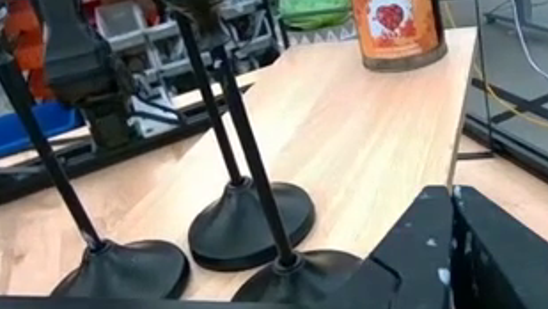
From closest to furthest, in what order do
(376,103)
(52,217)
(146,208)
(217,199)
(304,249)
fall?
(304,249) → (217,199) → (146,208) → (376,103) → (52,217)

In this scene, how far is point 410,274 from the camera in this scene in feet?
0.226

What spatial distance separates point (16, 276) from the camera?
0.646m

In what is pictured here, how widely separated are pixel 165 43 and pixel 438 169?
220.8 centimetres

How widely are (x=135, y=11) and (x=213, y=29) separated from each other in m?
2.323

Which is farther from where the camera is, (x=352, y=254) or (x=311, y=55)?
(x=311, y=55)

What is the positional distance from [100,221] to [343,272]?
0.499 metres

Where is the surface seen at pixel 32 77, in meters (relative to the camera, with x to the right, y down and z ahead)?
(-1.030, -0.345, 2.728)

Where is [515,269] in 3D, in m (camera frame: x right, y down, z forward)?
(0.029, 0.014, 0.066)

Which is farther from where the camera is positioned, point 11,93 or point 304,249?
point 304,249

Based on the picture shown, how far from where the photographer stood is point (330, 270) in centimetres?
25.3

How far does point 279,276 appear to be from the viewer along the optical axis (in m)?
0.253

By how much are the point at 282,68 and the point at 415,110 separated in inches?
7.26

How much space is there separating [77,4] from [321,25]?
0.318 meters

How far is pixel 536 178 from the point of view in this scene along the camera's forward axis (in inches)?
20.79

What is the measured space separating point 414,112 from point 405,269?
13.41 inches

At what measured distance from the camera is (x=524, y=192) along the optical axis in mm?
515

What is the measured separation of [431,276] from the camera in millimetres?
68

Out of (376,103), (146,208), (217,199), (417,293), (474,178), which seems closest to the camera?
(417,293)

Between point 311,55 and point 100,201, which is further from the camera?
point 100,201

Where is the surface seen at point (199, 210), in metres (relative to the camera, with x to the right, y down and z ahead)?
(-0.042, 0.033, 0.361)

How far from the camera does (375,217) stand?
0.304 metres

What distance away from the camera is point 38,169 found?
2.671 ft
